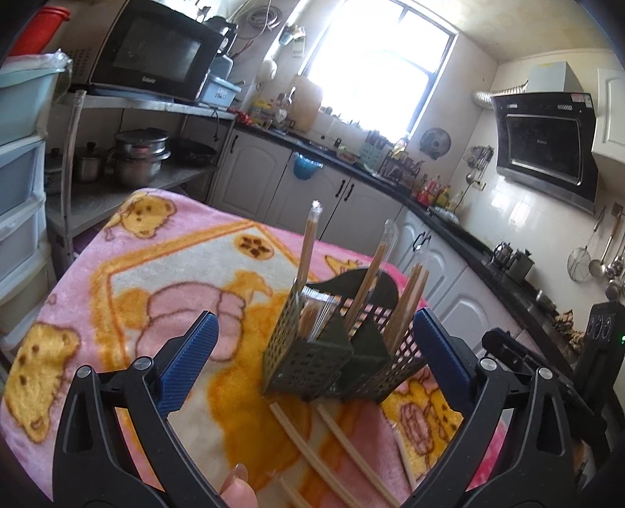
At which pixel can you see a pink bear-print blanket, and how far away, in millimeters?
(156, 273), 311 millimeters

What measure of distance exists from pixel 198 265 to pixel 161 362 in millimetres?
343

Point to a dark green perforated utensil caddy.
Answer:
(305, 363)

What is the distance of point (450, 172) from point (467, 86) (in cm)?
95.4

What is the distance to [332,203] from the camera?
5.145 ft

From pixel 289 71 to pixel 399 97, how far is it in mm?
1012

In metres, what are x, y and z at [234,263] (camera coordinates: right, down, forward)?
(-0.142, 0.027, 0.428)

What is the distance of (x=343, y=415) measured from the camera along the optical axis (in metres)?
0.250

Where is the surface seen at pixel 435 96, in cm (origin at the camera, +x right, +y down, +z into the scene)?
(113.6, -140.5, 167.2)

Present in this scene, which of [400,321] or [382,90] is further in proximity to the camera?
[382,90]

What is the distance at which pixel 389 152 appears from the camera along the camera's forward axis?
1.889 m

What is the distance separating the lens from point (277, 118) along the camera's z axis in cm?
159.2

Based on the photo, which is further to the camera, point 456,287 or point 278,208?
point 278,208

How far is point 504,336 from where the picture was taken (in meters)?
0.142

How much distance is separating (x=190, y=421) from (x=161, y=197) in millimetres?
477

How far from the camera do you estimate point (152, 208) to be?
434 mm

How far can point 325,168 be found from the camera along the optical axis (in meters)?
1.472

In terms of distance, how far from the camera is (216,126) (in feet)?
4.428

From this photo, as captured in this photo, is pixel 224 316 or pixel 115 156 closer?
pixel 224 316
